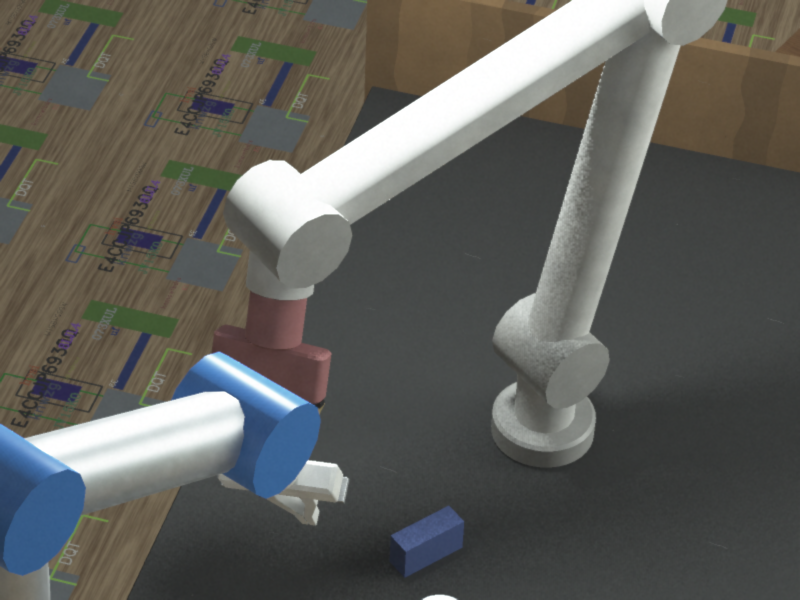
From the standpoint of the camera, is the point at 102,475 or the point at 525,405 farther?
the point at 525,405

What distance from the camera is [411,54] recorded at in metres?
3.405

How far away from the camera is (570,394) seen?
2.875 metres

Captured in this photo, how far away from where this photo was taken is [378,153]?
2.563m

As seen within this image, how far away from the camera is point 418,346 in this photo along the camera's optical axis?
10.117 feet

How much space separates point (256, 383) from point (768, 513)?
942 millimetres

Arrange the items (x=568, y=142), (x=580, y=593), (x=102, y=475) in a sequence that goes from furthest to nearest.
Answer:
(x=568, y=142) > (x=580, y=593) > (x=102, y=475)

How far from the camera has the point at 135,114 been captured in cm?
458.4

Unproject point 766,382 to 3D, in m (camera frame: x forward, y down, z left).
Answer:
(3.058, 0.100, -0.446)

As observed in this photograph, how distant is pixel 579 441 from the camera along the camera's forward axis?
2929mm

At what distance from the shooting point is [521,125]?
3.408 metres

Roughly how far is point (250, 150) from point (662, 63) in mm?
1960

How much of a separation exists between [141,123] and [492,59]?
6.767ft

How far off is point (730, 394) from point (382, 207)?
21.11 inches

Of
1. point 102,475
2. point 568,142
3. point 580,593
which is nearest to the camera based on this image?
point 102,475

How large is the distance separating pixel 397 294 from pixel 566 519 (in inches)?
16.56

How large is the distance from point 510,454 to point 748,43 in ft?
6.727

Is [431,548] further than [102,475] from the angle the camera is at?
Yes

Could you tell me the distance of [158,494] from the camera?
389.9 cm

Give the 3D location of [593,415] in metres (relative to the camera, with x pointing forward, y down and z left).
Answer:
(2.959, 0.136, -0.228)

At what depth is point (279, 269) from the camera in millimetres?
2545

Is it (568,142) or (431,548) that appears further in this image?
(568,142)

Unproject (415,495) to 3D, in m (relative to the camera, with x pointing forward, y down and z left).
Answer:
(2.902, 0.226, -0.018)
